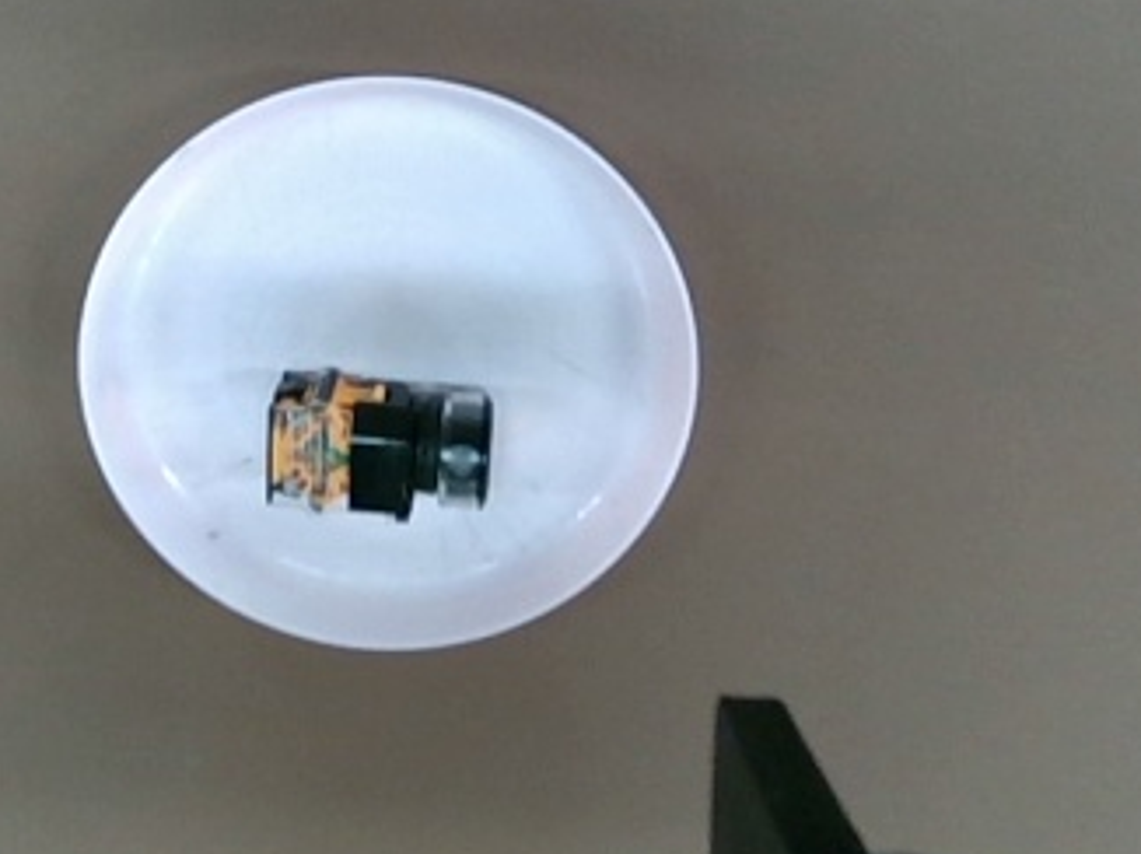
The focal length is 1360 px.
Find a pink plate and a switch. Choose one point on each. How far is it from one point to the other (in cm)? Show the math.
Pink plate: at (390, 362), depth ~ 42.1 cm
Switch: at (376, 449), depth ~ 39.7 cm
Gap in the image plane ~ 2.4 cm
Depth gap = 42.1 - 39.7 = 2.4 cm
Distance = sqrt(gap in the image plane**2 + depth gap**2) = sqrt(2.4**2 + 2.4**2) = 3.4 cm
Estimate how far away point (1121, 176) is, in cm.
40.0
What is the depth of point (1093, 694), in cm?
44.7
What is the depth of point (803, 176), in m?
0.402
